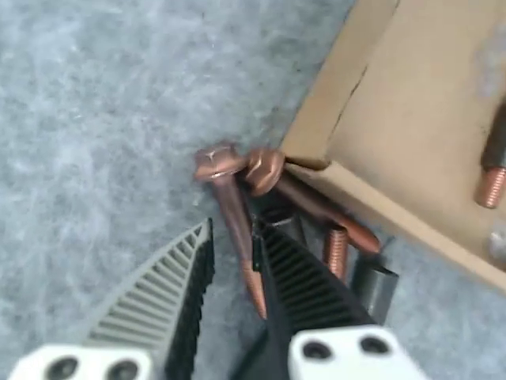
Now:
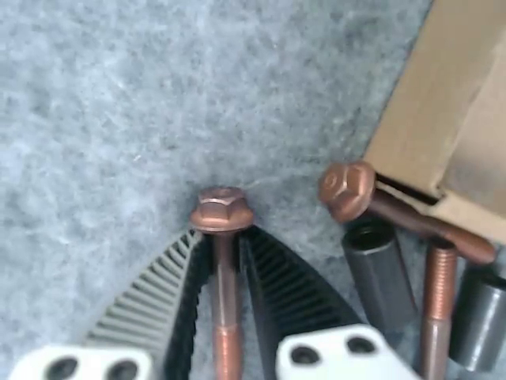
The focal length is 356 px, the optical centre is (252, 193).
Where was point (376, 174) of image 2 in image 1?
[286, 158]
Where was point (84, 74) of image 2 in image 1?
[40, 36]
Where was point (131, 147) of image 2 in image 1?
[73, 106]
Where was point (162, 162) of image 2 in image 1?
[100, 124]
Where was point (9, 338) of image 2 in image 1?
out of view
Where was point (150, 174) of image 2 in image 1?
[87, 134]
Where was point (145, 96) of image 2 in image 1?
[93, 64]
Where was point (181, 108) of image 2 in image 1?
[125, 80]
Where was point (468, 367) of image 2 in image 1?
hidden
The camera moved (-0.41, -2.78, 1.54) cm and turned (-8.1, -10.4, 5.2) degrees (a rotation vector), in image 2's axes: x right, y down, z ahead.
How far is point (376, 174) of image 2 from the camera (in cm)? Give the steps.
Same point in image 1: (286, 158)
Lens distortion: small
Corrected for the turn = (286, 158) rotated by (8.1, 10.4, -5.2) degrees = (349, 98)
Parallax in y = 98 - 174 = -76 px
Pixels from centre = 98 - 193 = -95 px
Depth = (focal length * move down - pixels from centre * move ahead) / parallax = (356 * (-2.78) - (-95) * 1.54) / (-76) = (-989.68 - (-146.3)) / (-76) = -843.38 / (-76) = 11.1 cm
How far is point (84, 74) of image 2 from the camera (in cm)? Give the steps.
Same point in image 1: (40, 36)
Lens distortion: small
Corrected for the turn = (40, 36) rotated by (8.1, 10.4, -5.2) degrees = (94, 7)
Parallax in y = 7 - 74 = -67 px
Pixels from centre = 7 - 193 = -186 px
Depth = (focal length * move down - pixels from centre * move ahead) / parallax = (356 * (-2.78) - (-186) * 1.54) / (-67) = (-989.68 - (-286.44)) / (-67) = -703.24 / (-67) = 10.5 cm
